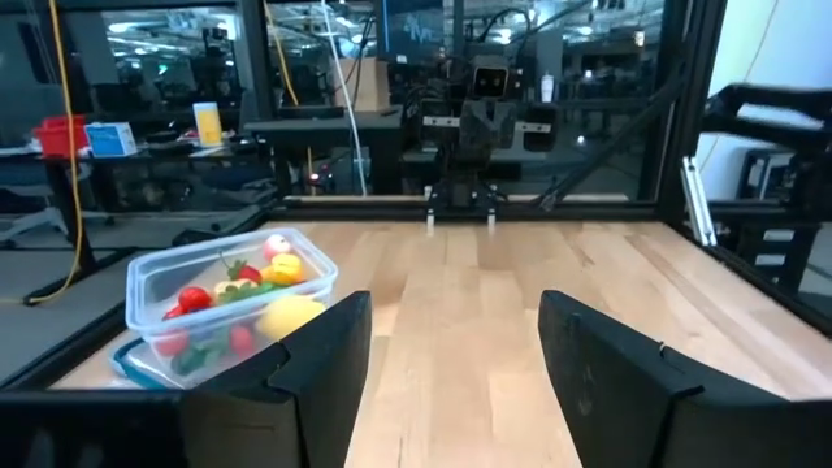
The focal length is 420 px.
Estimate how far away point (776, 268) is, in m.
0.715
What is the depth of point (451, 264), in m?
0.575
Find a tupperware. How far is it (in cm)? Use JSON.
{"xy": [169, 271], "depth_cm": 43.5}
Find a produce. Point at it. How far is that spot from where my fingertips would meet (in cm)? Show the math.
Where the fingertips would meet: pixel (459, 311), depth ≈ 11.0 cm
Produce: pixel (290, 312), depth ≈ 36.6 cm
Ahead = object depth − fingertip depth = 36.6 − 11.0 = 25.6 cm
Right of the fingertips ≈ -12.3 cm
Down from the fingertips ≈ 4.6 cm
Straight-line distance = √(ahead² + right² + down²) = √(25.6² + (-12.3)² + 4.6²) = 28.8 cm
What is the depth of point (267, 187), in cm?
292.8
